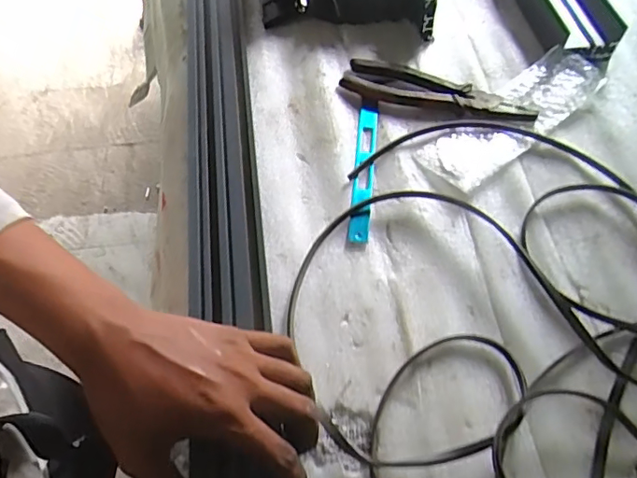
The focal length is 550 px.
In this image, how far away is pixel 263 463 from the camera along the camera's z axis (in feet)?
1.172

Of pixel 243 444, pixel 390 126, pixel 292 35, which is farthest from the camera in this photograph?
pixel 292 35

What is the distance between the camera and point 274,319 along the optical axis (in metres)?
0.469

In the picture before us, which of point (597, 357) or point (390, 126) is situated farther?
point (390, 126)

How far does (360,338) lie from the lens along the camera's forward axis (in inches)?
18.02

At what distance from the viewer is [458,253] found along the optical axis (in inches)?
19.94

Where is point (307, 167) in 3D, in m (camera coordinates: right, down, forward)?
(-0.011, -0.072, 0.554)

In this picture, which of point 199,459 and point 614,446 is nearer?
point 199,459

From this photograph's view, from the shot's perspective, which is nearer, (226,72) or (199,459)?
(199,459)

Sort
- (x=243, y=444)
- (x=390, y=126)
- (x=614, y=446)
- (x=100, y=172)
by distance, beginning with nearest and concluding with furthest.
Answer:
(x=243, y=444)
(x=614, y=446)
(x=390, y=126)
(x=100, y=172)

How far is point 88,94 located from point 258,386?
216.8 centimetres

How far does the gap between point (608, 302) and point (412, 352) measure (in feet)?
0.598

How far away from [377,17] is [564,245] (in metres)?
0.371

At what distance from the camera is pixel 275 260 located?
0.496 meters

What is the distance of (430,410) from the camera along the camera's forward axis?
1.389ft

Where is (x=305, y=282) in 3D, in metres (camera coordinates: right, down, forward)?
(-0.011, 0.038, 0.484)

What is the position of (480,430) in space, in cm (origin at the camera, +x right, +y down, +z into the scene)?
(12.3, 14.6, 41.5)

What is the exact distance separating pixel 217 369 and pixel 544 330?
0.910ft

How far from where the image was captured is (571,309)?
18.48 inches

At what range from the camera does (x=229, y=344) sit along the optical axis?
0.384m

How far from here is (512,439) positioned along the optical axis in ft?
1.350

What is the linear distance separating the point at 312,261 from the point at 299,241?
24 mm

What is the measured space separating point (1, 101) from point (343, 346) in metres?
2.322
